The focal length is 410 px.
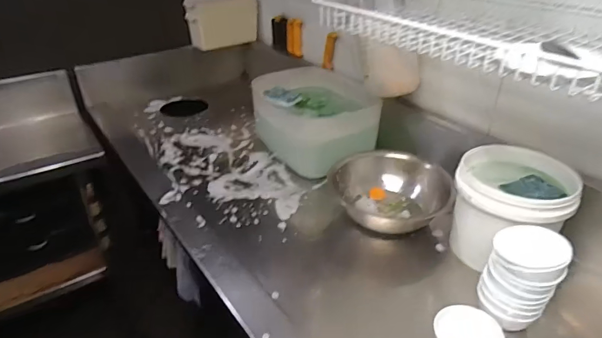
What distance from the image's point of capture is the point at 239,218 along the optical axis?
100.5 centimetres

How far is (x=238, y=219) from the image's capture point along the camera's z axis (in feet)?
3.291

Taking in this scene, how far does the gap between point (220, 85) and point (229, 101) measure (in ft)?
0.790

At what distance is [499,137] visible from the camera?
1.018 metres

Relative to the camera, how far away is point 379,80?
3.649 ft

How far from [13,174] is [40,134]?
0.168 meters

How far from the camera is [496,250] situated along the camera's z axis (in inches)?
27.59

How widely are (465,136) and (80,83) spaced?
1304 mm

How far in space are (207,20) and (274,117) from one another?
64.8 centimetres

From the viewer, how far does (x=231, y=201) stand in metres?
1.063

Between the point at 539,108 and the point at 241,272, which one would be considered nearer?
the point at 241,272

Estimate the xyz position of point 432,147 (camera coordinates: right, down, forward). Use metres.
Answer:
(0.361, -0.060, 1.137)

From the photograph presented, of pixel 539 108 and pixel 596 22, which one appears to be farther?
pixel 539 108

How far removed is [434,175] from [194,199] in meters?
0.596

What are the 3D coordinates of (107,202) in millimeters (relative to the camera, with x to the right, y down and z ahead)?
(-739, 127, 1579)

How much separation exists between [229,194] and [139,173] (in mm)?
270

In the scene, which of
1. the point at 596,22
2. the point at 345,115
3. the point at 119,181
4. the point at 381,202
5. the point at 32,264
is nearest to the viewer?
the point at 596,22

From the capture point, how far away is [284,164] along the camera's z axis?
3.983 feet

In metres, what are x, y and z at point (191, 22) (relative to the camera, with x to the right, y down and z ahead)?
(-0.420, -0.563, 1.590)

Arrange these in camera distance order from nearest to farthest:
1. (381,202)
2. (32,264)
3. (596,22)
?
(596,22)
(381,202)
(32,264)

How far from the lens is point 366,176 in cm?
104.5

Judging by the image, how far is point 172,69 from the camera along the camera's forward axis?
1742 millimetres

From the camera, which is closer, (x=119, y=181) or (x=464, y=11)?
(x=464, y=11)
